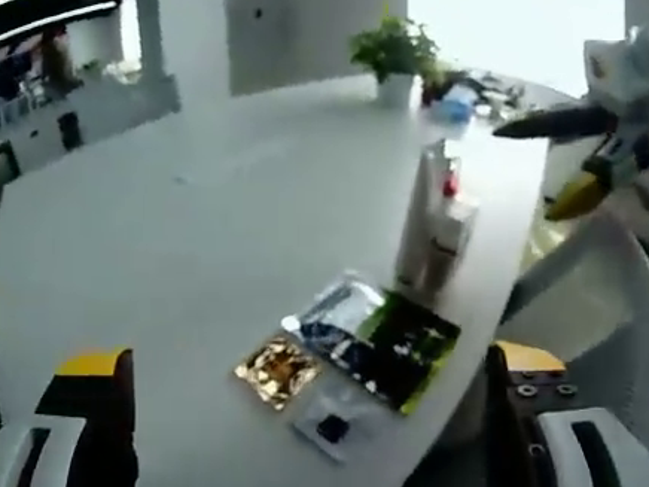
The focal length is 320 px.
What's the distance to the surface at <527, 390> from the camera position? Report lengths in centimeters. 7.4
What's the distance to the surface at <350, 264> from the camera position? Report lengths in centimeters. 40.2
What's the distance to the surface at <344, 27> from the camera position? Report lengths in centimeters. 221.7
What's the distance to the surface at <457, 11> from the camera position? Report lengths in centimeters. 169.0
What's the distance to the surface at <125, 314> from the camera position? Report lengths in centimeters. 31.5
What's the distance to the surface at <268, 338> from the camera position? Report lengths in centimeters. 30.9
